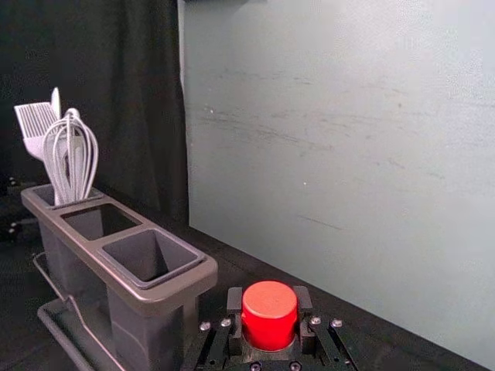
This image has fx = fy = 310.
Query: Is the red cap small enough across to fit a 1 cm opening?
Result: nope
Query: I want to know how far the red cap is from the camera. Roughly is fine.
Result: 14 cm
